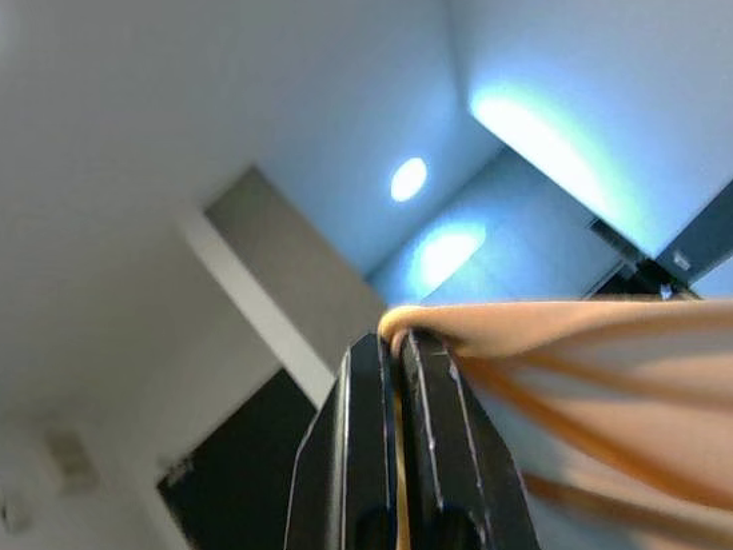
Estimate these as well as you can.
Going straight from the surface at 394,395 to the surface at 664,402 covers 50 millimetres.
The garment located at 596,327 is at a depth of 97 millimetres.
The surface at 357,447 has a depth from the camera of 76 millimetres.
